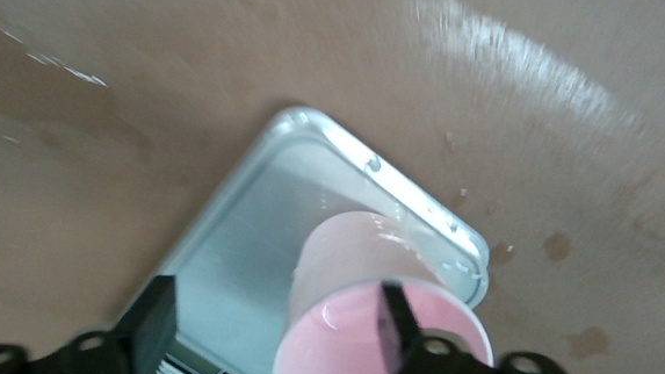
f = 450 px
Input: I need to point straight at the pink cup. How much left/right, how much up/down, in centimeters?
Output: right 2.0 centimeters / down 3.1 centimeters
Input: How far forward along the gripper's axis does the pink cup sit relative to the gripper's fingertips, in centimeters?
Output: approximately 1.6 centimeters
